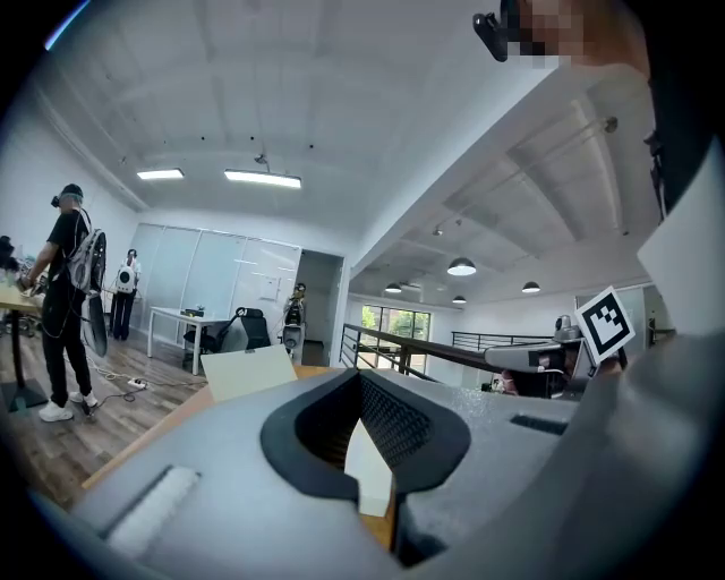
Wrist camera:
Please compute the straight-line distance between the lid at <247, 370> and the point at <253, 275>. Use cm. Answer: 307.1 cm
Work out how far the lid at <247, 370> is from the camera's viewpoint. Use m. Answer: 0.389 m
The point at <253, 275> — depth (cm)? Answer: 291.5 cm
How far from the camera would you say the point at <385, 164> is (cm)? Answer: 244.6 cm
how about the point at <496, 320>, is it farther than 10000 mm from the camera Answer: No
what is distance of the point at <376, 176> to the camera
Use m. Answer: 2.806 m
